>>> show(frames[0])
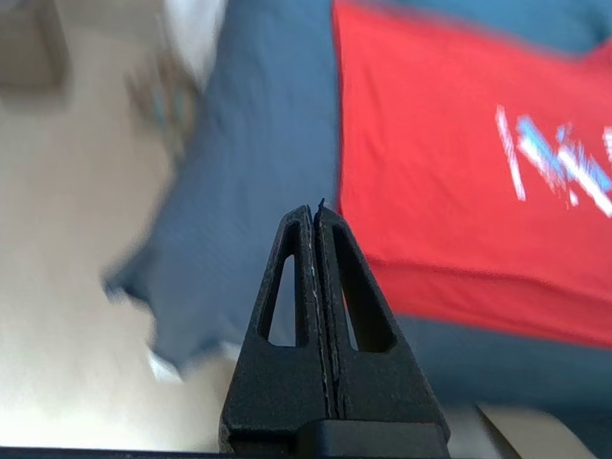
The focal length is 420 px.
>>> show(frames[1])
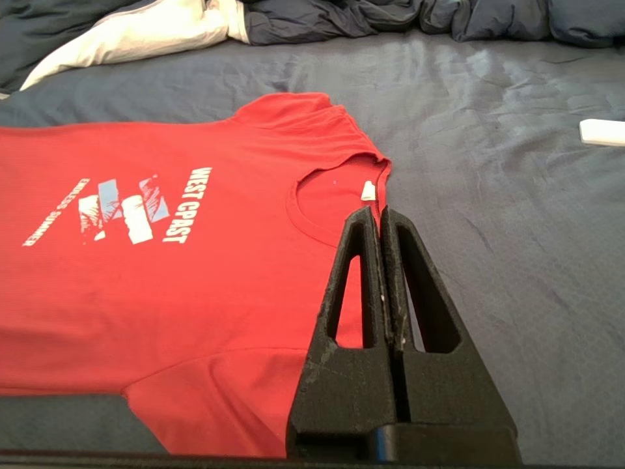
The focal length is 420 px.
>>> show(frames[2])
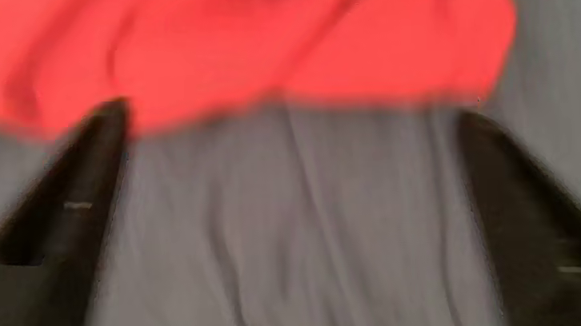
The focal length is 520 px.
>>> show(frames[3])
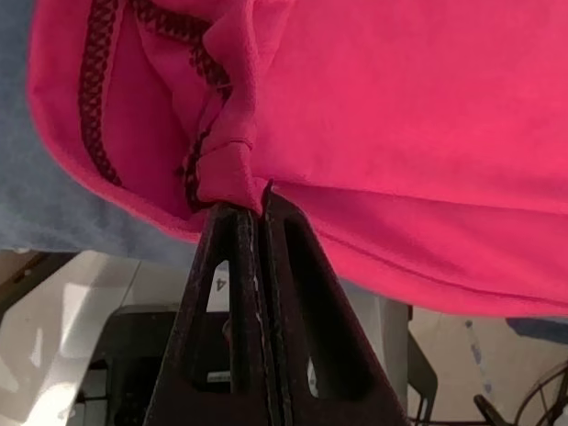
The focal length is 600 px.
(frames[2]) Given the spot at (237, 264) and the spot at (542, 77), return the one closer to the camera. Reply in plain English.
The nearer one is the spot at (542, 77).

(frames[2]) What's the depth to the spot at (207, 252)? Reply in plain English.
Around 24.6 centimeters.

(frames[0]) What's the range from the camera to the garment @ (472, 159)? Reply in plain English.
I'd say 50.4 centimeters.

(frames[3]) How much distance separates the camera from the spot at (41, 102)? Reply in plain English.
Roughly 14.2 centimeters from the viewpoint.

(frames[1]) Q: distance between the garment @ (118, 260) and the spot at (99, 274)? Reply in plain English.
They're about 2.3 centimeters apart.

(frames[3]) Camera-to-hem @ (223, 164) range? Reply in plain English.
Around 13.7 centimeters.

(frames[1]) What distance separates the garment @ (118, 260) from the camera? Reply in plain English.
I'd estimate 44.1 centimeters.

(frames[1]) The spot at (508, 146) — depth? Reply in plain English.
Roughly 55.1 centimeters from the viewpoint.

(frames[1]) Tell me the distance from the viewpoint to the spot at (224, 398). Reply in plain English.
33.9 centimeters.

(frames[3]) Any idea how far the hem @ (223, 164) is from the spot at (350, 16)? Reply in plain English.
About 6.7 centimeters.

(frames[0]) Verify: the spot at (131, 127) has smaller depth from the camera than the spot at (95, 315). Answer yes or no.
no

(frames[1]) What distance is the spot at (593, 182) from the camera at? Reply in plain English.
The camera is 46.9 centimeters from the spot at (593, 182).

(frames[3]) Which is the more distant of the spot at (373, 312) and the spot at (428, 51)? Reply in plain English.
the spot at (373, 312)

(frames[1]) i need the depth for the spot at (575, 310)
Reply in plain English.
34.8 centimeters.

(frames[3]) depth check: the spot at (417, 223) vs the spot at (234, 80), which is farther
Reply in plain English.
That would be the spot at (417, 223).

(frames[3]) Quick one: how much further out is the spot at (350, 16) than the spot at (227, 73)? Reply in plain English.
3.0 centimeters, approximately.

